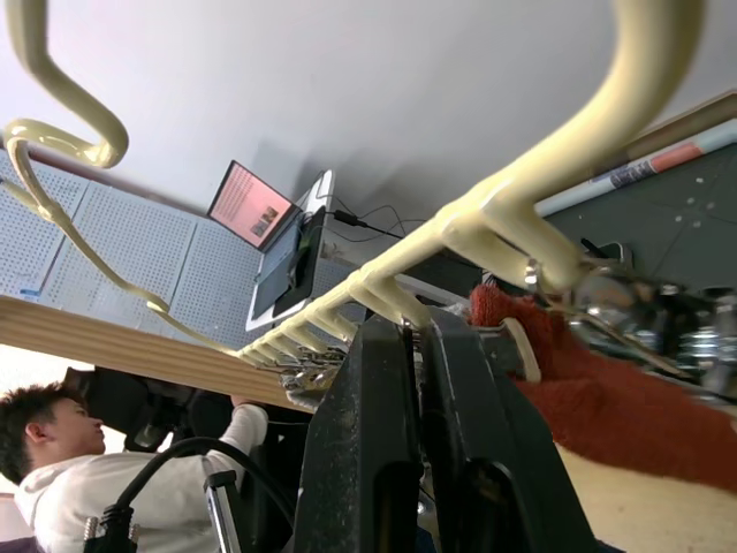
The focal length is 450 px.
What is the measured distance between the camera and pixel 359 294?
9.8 centimetres

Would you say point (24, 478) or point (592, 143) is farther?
point (24, 478)

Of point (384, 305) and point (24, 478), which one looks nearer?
point (384, 305)

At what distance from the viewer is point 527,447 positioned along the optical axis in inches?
2.49

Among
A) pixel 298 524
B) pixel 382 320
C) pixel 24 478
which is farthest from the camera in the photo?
pixel 24 478

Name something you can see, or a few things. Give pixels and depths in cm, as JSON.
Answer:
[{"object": "person", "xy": [69, 462], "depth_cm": 96.0}]

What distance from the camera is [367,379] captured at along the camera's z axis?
70 mm

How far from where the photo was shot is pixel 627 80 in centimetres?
6.3

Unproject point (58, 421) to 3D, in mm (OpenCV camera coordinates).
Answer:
(-718, 341, 1033)

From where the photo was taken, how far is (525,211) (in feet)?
0.227

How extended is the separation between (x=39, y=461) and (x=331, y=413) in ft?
4.054

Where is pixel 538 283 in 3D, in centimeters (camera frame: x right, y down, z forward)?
(2.9, 0.2, 7.8)

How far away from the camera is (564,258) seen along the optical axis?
0.075 m

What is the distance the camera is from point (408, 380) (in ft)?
0.232

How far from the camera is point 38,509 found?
2.877 feet

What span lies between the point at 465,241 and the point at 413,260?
0.015m

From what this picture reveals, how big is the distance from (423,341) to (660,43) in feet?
0.192

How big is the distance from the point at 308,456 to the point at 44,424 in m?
1.235
